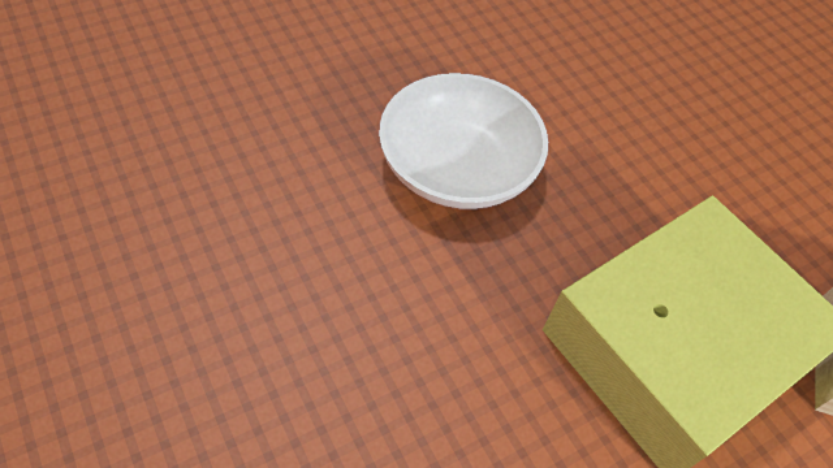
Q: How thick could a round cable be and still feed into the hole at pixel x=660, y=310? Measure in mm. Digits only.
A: 7
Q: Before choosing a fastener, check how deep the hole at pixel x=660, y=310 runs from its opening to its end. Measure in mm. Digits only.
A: 7
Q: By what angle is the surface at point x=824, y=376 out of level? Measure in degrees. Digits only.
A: 90
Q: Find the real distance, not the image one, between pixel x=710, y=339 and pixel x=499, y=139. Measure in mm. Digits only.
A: 167
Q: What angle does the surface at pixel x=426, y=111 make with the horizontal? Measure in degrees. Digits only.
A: 43
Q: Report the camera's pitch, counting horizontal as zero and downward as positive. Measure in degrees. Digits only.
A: 56
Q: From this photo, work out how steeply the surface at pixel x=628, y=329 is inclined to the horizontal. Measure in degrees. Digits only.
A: 0
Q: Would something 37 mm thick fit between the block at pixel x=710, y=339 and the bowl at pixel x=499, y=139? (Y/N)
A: Y
